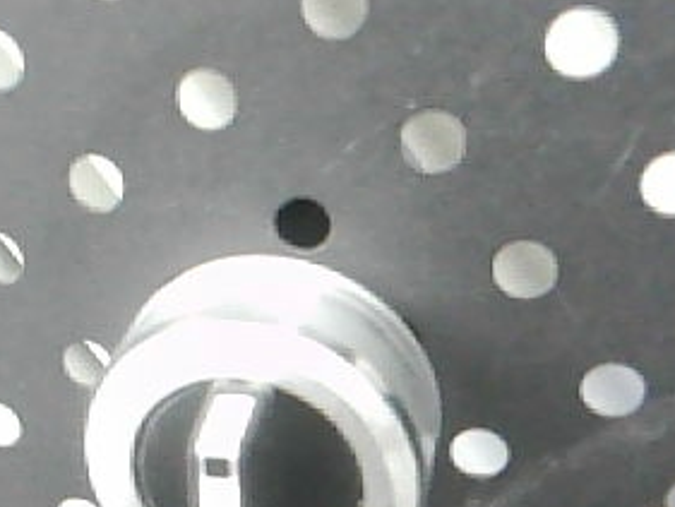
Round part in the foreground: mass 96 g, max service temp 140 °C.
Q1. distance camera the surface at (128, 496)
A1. 124 mm.

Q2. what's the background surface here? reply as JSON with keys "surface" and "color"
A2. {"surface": "perforated panel", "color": "grey"}

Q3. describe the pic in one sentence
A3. A shiny, round, hollow part with a bar across its opening sits in front of a grey panel full of round holes.

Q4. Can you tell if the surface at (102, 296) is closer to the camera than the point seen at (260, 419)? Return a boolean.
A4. False

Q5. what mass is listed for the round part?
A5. 96 g

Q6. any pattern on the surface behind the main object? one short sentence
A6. It's dotted with round holes, most of them showing bright.

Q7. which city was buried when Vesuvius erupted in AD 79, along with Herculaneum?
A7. Pompeii was buried in that eruption.

